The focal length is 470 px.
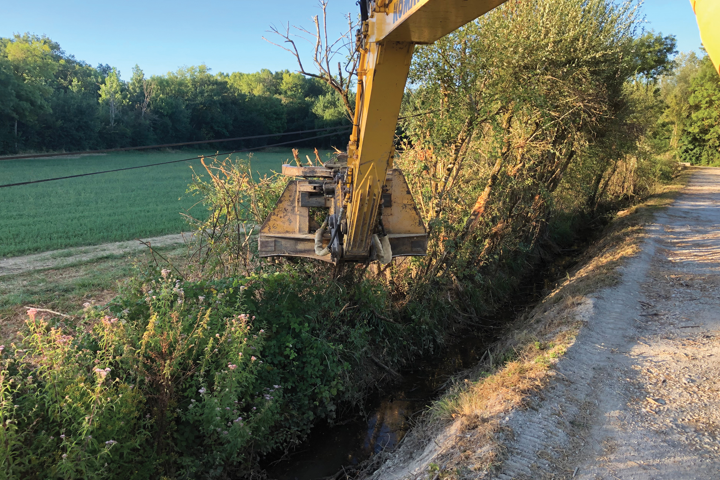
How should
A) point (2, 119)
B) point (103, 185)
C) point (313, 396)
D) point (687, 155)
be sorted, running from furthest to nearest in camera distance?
point (687, 155) > point (2, 119) > point (103, 185) > point (313, 396)

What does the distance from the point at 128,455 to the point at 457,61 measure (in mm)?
8308

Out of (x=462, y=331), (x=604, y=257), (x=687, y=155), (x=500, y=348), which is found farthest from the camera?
(x=687, y=155)

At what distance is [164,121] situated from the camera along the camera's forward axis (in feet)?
151

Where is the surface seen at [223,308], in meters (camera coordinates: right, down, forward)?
(-1.56, 0.79, 5.33)

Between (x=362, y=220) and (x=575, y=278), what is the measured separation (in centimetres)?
747

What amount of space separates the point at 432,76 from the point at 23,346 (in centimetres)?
791

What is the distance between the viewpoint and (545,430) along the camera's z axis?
15.1 ft

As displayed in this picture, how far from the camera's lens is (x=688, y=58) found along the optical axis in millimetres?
45565

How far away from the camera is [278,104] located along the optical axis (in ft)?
177

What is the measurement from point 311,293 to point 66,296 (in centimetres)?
524

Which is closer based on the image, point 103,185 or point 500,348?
point 500,348

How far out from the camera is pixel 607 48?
1223cm

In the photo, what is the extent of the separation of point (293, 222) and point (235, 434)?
257 cm

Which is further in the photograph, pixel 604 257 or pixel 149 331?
pixel 604 257

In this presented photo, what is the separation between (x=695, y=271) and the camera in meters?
10.0

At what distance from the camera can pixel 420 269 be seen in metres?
8.89

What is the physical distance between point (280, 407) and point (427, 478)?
218cm

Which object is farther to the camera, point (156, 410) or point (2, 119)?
point (2, 119)

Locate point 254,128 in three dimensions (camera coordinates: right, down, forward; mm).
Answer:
(-12054, -12734, 53218)

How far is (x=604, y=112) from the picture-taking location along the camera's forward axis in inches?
495

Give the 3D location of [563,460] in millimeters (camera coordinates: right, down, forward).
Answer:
(1821, 1975, 4199)

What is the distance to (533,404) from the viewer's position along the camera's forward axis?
4992mm
